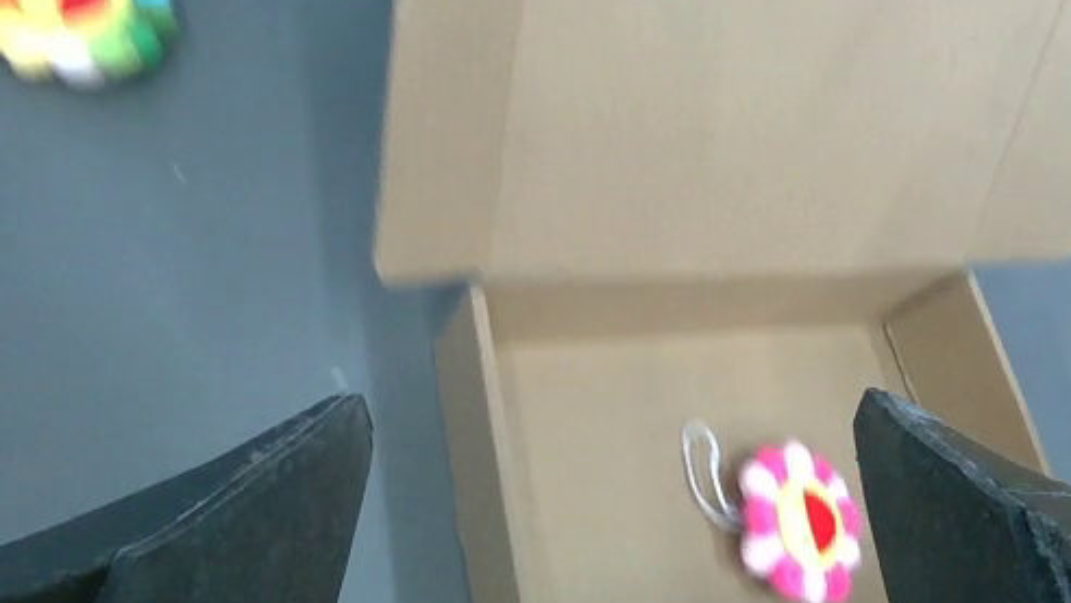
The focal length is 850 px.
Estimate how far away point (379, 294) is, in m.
0.36
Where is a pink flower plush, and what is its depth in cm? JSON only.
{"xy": [802, 521], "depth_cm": 37.0}
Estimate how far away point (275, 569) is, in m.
0.11
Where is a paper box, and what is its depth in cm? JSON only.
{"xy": [769, 55], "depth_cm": 31.4}
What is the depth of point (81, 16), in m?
0.33
